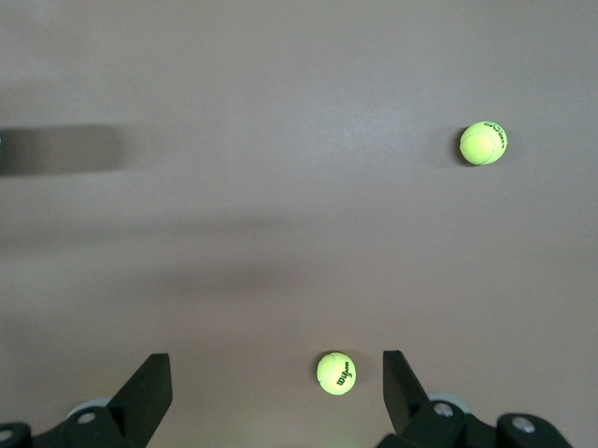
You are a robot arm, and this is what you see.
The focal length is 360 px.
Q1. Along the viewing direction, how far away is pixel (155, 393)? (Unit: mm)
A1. 135

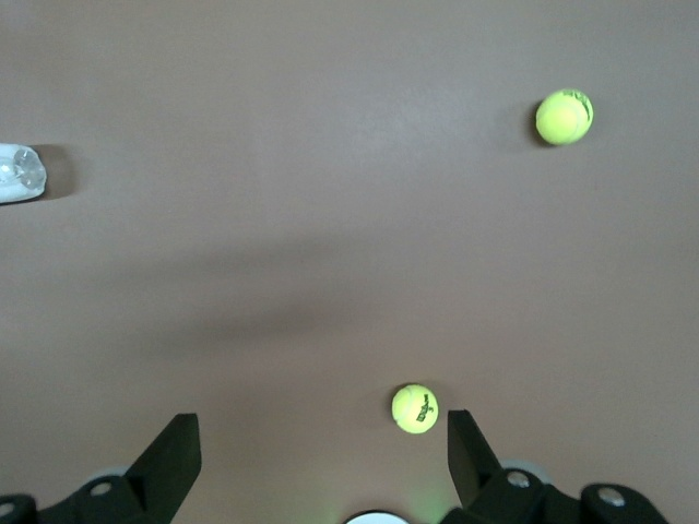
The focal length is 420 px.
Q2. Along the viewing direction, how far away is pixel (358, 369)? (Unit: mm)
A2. 663

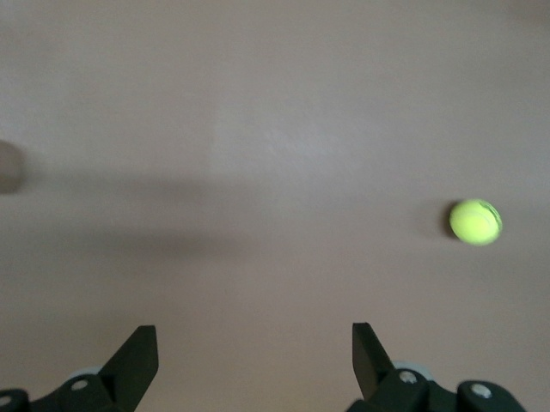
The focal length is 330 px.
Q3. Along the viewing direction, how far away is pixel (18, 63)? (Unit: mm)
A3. 444

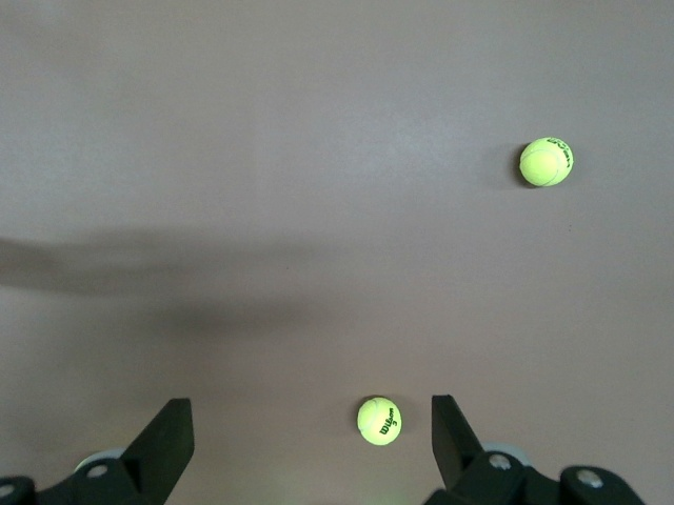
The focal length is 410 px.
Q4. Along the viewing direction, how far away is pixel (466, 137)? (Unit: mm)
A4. 594

